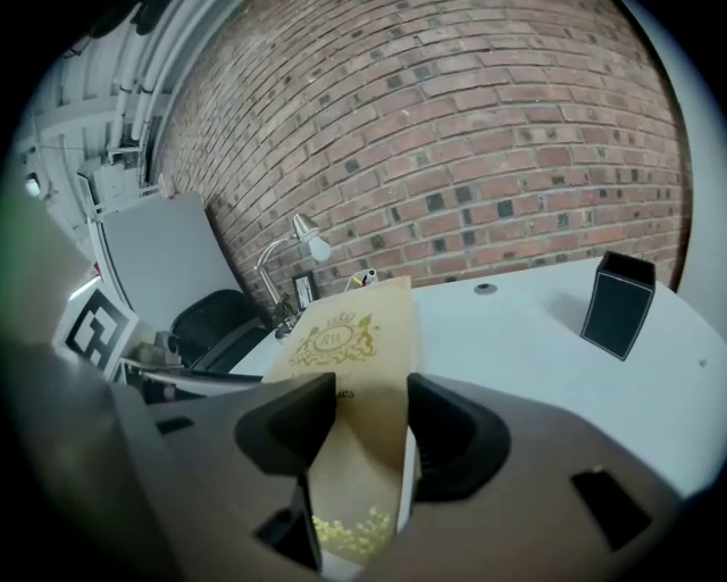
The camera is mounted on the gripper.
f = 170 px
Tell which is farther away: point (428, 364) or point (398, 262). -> point (398, 262)
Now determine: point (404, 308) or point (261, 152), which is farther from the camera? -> point (261, 152)
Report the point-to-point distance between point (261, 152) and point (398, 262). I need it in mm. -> ~631 millimetres
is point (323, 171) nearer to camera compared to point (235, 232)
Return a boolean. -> true
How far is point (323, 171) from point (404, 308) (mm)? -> ~515 millimetres
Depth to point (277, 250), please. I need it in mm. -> ~648 millimetres
